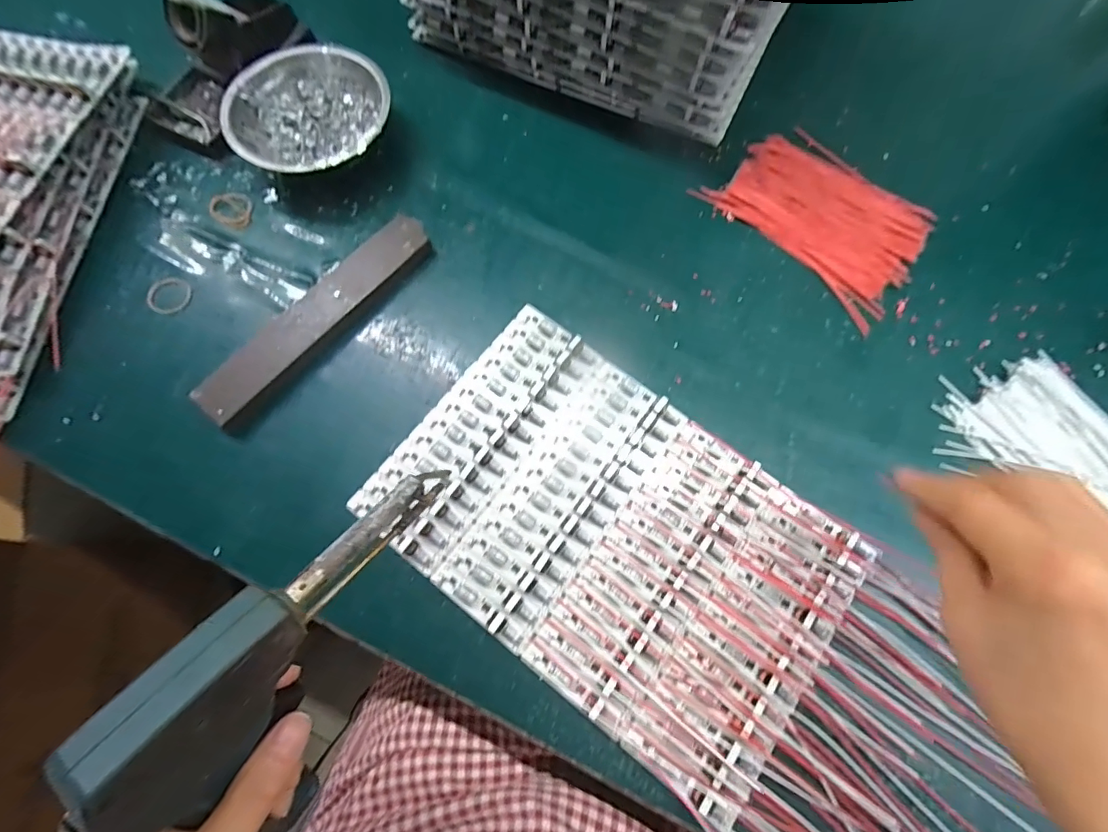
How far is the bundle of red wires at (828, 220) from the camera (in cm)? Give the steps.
Endpoints: (747, 150), (906, 281)
True size ≈ 16.9 cm
Apparent size = sqrt((906 - 747)^2 + (281 - 150)^2) = 206 px
Focal length ≈ 480 px
Depth = focal length * true size / apparent size = 480 * 16.9 / 206 = 39.4 cm
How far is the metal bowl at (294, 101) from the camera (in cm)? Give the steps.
Endpoints: (219, 109), (390, 108)
True size ≈ 14.3 cm
Apparent size = sqrt((390 - 219)^2 + (109 - 108)^2) = 171 px
Depth = focal length * true size / apparent size = 480 * 14.3 / 171 = 40.1 cm
